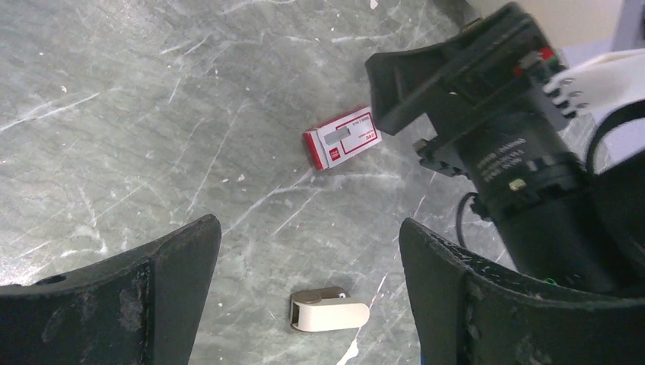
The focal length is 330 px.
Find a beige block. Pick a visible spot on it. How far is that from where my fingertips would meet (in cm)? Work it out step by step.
Where the fingertips would meet: at (308, 223), depth ≈ 14.9 cm
Beige block: at (328, 310), depth ≈ 27.4 cm
Forward = object depth - fingertip depth = 27.4 - 14.9 = 12.5 cm
Right of the fingertips ≈ 1.2 cm
Down from the fingertips ≈ 8.8 cm
Straight-line distance = √(forward² + right² + down²) = √(12.5² + 1.2² + 8.8²) = 15.3 cm
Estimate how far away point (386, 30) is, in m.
0.339
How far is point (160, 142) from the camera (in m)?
0.232
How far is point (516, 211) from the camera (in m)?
0.178
